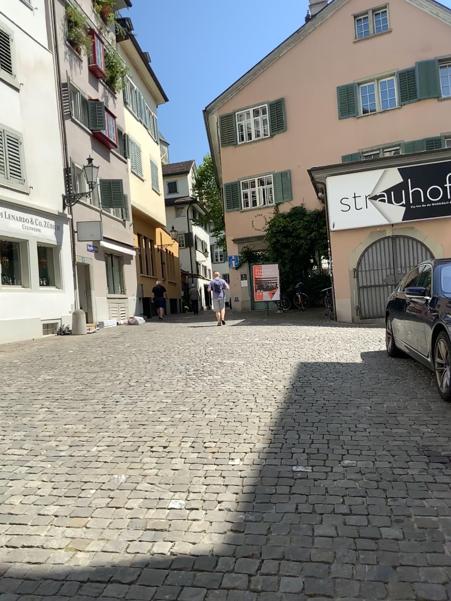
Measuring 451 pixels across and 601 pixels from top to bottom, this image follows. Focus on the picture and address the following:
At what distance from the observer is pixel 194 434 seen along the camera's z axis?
407 cm

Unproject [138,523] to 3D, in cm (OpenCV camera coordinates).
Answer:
(-46, 117, 261)

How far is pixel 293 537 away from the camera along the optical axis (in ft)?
7.93

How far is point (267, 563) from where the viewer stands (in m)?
2.22

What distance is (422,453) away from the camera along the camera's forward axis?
341 centimetres

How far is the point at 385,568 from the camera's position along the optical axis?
215cm

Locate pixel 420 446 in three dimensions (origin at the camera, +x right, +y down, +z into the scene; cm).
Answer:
(137, 104, 355)

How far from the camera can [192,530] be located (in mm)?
2520

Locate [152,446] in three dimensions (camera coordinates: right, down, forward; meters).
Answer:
(-0.56, 1.12, 3.81)

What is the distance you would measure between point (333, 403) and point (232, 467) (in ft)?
5.76

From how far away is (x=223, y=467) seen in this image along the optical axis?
332cm

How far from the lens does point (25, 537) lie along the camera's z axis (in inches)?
100

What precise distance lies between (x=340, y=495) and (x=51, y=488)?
70.0 inches

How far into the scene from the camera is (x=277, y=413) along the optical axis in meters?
4.57
